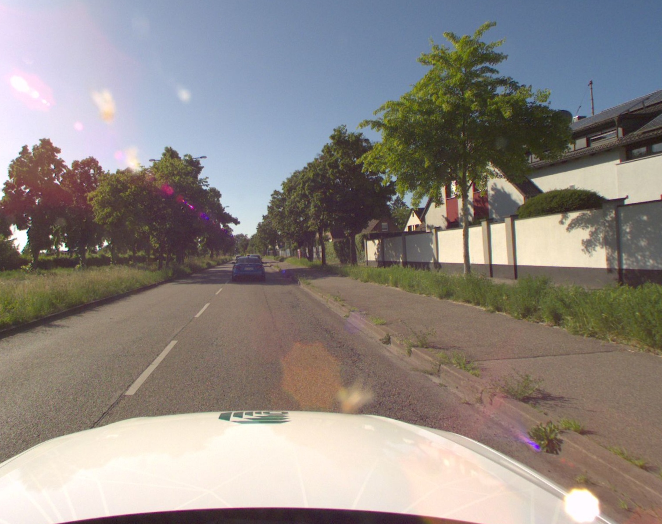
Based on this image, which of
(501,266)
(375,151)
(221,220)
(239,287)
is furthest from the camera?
(221,220)

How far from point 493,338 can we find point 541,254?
848 cm

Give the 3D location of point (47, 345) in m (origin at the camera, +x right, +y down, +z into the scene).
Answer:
(-5.18, 1.51, 6.94)

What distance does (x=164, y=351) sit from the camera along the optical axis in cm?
656

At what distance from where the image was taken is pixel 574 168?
20714mm

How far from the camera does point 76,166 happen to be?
50.1 meters

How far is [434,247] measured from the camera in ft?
72.2

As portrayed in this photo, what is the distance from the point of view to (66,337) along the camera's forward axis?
7.82 m

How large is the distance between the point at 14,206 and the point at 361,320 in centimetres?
4250

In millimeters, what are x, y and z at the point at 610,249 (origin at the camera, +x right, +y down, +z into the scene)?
(6584, -325, 11955)

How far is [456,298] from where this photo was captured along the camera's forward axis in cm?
1111

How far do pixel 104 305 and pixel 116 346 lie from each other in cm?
743

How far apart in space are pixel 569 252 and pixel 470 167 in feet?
14.4

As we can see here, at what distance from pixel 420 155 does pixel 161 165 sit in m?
27.9

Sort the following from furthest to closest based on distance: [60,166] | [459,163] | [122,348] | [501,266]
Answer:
[60,166]
[501,266]
[459,163]
[122,348]

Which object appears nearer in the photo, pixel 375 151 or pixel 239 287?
pixel 375 151

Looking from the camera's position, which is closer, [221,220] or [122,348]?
[122,348]

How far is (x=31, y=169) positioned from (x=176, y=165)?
60.8ft

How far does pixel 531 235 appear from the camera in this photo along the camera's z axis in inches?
587

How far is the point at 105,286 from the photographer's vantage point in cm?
1507

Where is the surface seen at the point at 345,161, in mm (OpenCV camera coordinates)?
(581, -5580, 24317)

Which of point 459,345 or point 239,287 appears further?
point 239,287

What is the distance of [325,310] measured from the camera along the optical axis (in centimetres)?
1201
